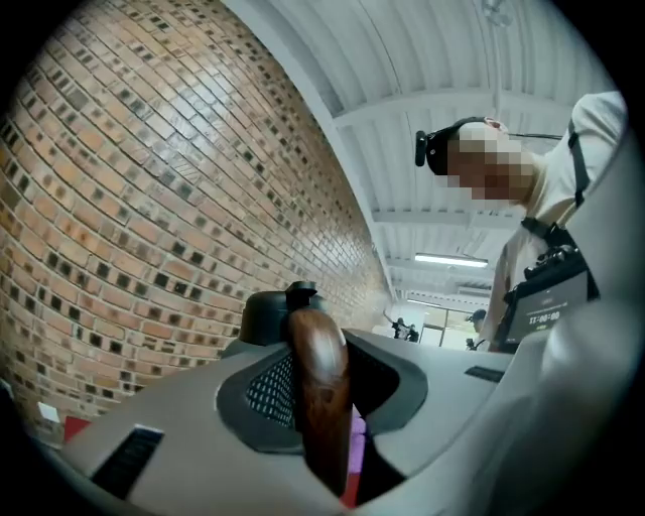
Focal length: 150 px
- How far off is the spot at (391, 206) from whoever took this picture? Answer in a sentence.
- I'd say 2.18 m.
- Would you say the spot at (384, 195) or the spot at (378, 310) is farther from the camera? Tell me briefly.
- The spot at (378, 310), by depth.
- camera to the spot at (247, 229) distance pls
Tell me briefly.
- 0.65 m from the camera.
